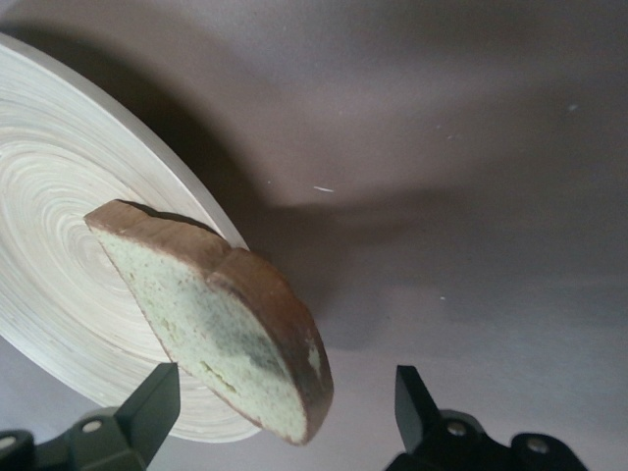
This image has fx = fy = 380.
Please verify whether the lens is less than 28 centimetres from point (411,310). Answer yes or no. Yes
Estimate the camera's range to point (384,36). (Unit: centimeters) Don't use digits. Thirteen centimetres
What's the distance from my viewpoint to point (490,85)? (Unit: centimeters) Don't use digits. Thirteen centimetres
